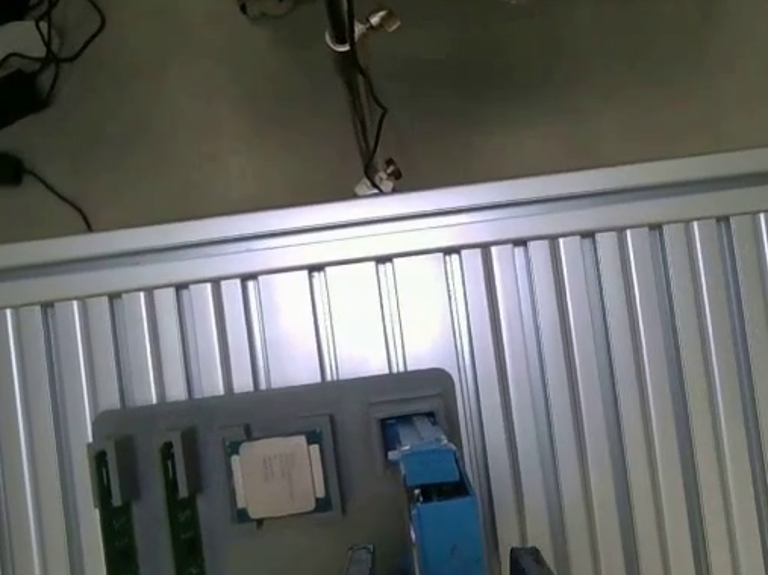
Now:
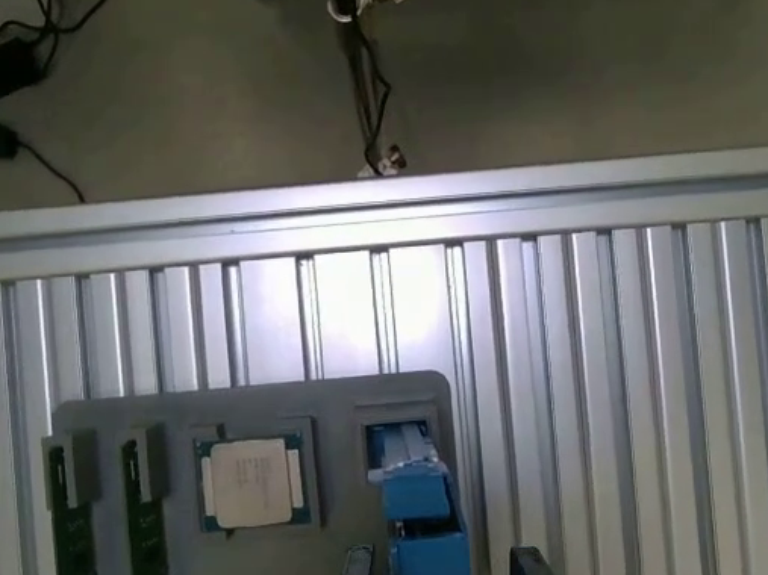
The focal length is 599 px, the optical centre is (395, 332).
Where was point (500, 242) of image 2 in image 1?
[494, 249]
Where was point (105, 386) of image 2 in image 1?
[138, 395]
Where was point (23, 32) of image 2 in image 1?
[25, 63]
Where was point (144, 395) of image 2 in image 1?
[175, 402]
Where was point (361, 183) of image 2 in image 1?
[362, 201]
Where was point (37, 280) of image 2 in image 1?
[72, 301]
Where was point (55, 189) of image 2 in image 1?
[61, 214]
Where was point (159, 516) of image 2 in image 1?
[194, 511]
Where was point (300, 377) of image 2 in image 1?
[317, 379]
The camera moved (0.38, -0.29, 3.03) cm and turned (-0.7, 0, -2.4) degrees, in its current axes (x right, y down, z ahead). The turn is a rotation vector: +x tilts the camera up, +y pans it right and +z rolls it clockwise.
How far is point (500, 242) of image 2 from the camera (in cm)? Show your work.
In image 1: (494, 249)
Lens distortion: small
Corrected for the turn = (494, 249) rotated by (0.7, 0, 2.4) degrees = (498, 246)
Parallax in y = 246 - 242 = 4 px, too small to triangulate
Depth by eye ≈ 31.3 cm
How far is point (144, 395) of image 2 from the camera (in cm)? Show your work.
In image 1: (175, 402)
Lens distortion: small
Corrected for the turn = (175, 402) rotated by (0.7, 0, 2.4) degrees = (173, 385)
Parallax in x = 173 - 144 = 29 px
Pixels from centre = 173 - 395 = -222 px
Depth = (focal length × move right - pixels from centre × move ahead) / parallax = (599 × 0.38 - (-222) × 3.03) / 29 = (227.62 - (-672.66)) / 29 = 900.28 / 29 = 31.0 cm
